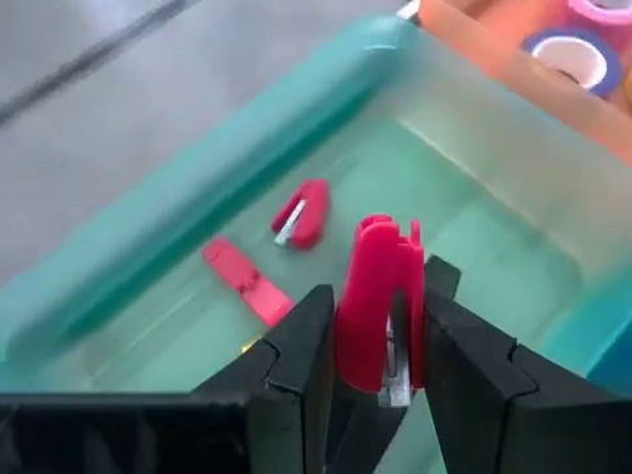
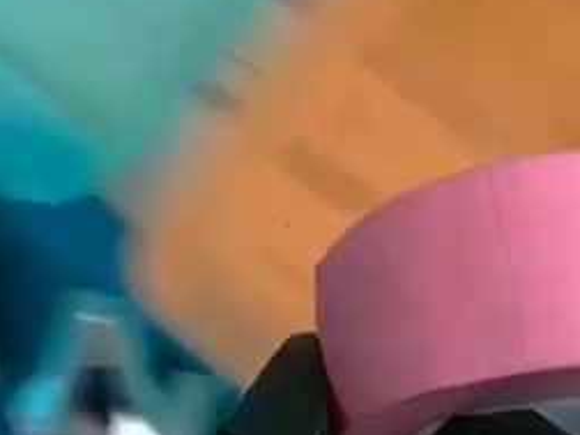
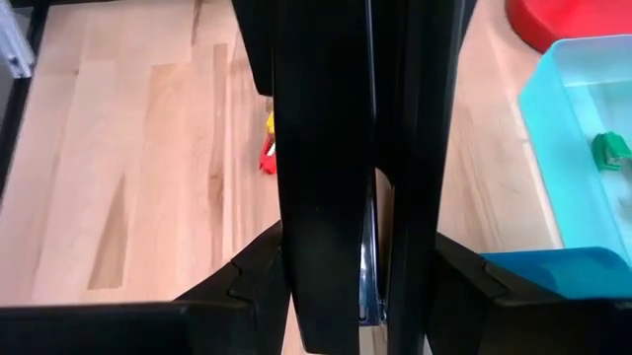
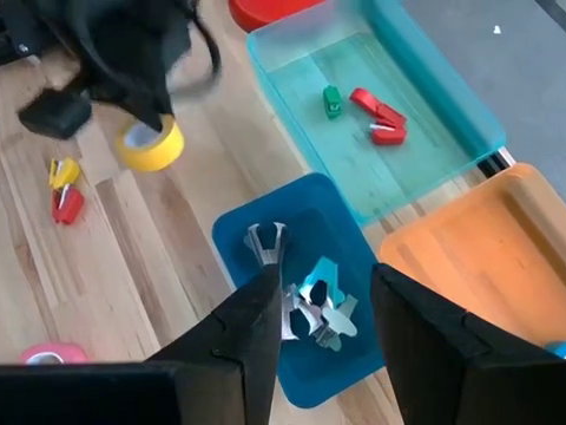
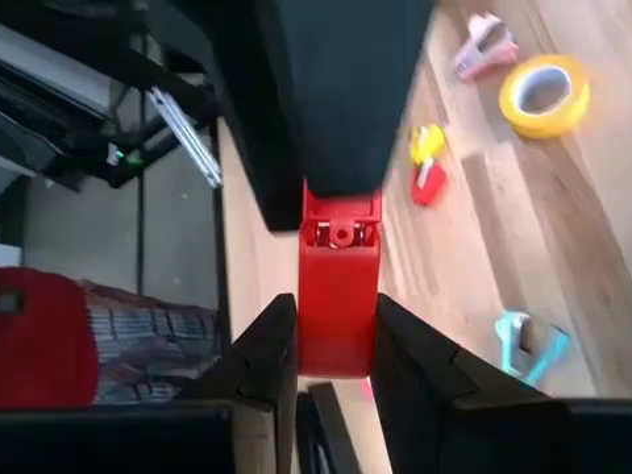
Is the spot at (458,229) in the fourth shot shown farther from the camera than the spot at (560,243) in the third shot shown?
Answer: yes
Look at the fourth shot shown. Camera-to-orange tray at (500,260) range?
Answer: 40.7 cm
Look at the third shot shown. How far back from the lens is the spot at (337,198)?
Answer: 7.2 cm
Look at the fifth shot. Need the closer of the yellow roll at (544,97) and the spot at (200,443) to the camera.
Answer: the spot at (200,443)
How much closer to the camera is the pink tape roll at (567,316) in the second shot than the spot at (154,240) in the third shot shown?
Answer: 23.8 cm
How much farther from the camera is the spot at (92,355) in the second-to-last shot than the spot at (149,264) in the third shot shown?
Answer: 8.8 cm
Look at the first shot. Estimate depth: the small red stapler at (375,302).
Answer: 9.0 cm
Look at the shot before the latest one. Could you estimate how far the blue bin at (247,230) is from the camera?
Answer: 40.1 cm
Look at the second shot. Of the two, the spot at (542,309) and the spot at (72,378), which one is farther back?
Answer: the spot at (72,378)
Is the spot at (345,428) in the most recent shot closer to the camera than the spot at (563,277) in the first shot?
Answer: no
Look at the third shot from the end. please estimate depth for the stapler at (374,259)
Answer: 8.2 cm
